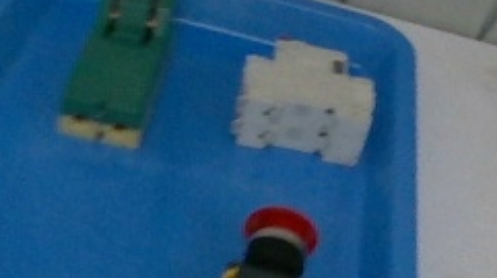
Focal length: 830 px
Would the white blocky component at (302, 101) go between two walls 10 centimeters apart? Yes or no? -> Yes
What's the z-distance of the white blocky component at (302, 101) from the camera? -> About 46.9 centimeters
